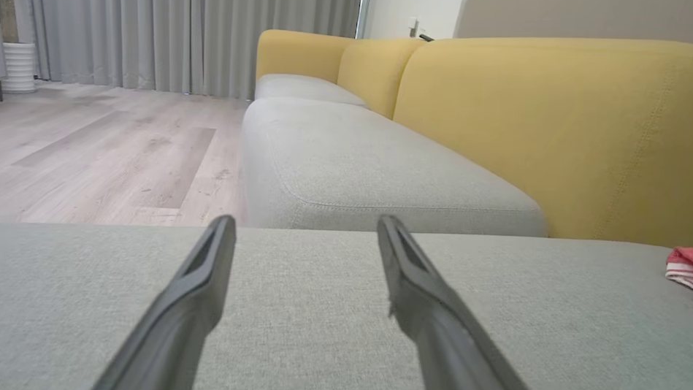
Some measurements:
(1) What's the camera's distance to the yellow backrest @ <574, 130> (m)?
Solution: 0.768 m
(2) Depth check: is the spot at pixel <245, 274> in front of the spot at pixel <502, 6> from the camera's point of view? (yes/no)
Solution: yes
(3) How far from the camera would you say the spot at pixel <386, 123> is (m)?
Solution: 1.206 m
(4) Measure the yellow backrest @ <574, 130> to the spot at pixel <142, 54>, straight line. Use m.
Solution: 3.455 m
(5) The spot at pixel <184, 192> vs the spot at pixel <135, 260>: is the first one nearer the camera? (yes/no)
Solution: no
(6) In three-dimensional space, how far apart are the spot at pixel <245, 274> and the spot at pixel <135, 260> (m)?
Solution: 0.103 m
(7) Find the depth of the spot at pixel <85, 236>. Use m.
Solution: 0.328 m
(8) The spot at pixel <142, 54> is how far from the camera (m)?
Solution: 3.050 m
